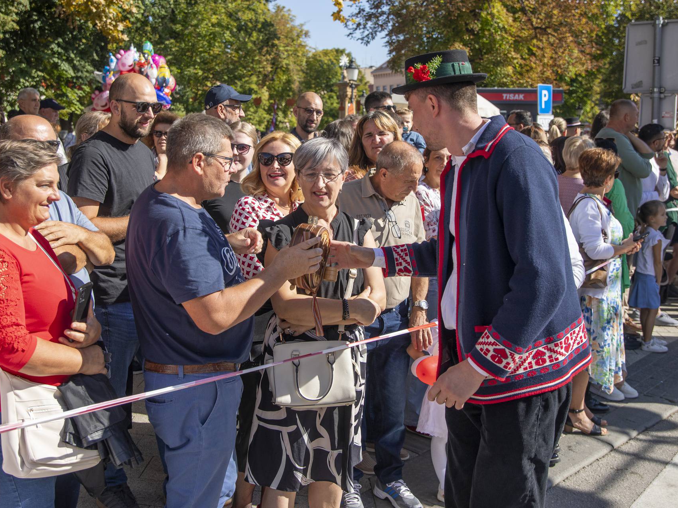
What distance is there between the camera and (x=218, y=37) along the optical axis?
25.0m

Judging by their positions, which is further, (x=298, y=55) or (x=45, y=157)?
(x=298, y=55)

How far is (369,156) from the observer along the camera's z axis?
489cm

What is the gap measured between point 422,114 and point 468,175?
12.2 inches

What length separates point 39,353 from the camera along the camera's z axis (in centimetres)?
219

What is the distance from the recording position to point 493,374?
212 cm

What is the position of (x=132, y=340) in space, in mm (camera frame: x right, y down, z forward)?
(-1148, 481, 3517)

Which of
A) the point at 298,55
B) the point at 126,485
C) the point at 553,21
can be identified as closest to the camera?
the point at 126,485

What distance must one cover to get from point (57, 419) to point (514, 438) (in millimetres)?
1626

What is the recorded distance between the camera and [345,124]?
5631 millimetres

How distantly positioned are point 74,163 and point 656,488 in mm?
3947

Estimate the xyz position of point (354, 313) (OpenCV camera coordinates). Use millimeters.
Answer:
(70, 272, 2901)

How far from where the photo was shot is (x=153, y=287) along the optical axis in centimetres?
246

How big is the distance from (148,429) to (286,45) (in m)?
28.5

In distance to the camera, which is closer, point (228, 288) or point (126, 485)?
point (228, 288)

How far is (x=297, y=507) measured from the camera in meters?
3.55

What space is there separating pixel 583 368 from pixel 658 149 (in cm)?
625

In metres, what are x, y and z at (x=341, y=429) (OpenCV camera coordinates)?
(0.01, 0.82, 2.97)

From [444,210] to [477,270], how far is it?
1.23 feet

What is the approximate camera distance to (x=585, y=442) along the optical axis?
448cm

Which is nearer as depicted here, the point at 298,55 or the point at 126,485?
the point at 126,485

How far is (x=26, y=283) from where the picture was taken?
88.0 inches

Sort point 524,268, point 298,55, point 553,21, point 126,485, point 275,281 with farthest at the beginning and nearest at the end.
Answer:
point 298,55 > point 553,21 > point 126,485 > point 275,281 > point 524,268
